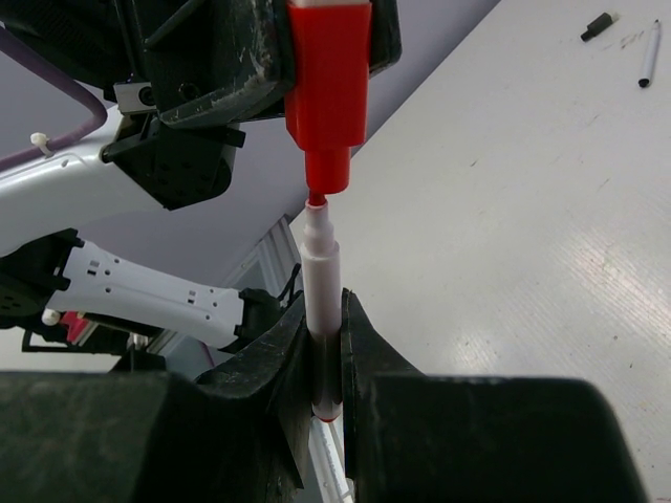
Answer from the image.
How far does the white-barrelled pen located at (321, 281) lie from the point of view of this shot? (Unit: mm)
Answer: 99 mm
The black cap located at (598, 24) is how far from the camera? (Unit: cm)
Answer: 49.7 cm
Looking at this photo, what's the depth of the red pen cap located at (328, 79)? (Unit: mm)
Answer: 69 mm
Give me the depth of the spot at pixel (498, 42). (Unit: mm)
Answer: 615 mm
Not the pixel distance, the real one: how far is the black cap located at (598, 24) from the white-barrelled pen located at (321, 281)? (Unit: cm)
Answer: 58.0 cm
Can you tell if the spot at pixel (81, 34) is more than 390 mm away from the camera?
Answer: no
